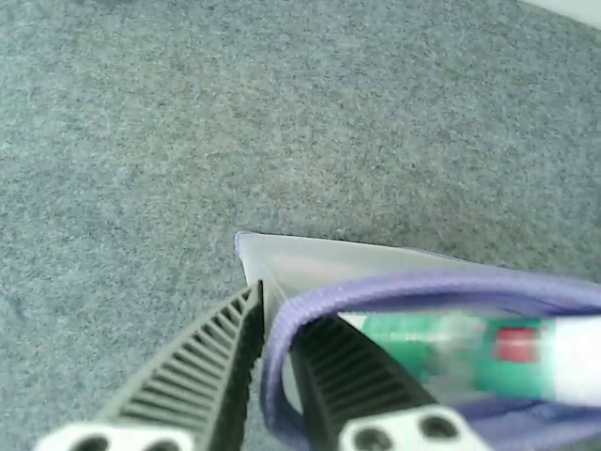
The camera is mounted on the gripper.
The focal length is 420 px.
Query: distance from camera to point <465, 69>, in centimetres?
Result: 37.4 centimetres
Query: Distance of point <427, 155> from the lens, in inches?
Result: 13.5 inches
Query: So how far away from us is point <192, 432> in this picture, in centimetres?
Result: 7.8 centimetres
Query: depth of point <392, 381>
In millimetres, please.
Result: 92 millimetres
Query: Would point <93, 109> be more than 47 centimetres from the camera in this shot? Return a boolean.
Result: false
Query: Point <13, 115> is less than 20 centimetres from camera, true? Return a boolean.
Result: false
